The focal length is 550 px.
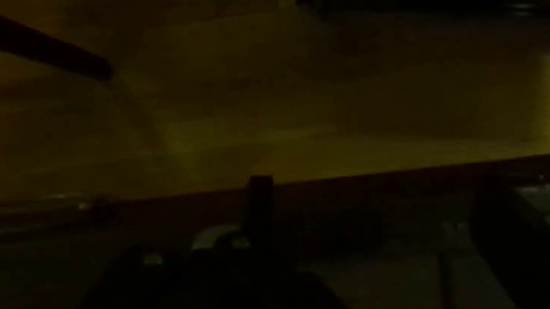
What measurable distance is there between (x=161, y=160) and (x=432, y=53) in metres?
0.51

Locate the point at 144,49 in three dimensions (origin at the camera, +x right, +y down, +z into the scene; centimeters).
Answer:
(-22.8, -18.5, 96.1)

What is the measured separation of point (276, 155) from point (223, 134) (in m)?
0.10

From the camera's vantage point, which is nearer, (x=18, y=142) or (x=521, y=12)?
(x=521, y=12)

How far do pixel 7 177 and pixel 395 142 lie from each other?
70.0 centimetres

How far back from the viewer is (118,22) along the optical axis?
0.96m

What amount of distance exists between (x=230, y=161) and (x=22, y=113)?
0.38m

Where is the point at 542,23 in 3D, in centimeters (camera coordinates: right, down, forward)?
(44.6, -21.9, 91.0)

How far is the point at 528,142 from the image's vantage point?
3.082 ft

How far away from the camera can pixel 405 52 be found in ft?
3.05

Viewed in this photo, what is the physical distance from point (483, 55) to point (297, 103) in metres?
0.32

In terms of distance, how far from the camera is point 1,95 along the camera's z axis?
3.239ft

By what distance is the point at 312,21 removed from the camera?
935 millimetres

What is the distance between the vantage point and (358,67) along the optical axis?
3.081 feet

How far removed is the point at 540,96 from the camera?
92.7cm

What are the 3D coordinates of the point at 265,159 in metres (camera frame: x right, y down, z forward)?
(-0.017, 0.008, 0.971)

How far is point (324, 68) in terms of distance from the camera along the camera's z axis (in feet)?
3.10

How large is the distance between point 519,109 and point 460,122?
10.0 centimetres

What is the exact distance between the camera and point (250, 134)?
0.97 metres
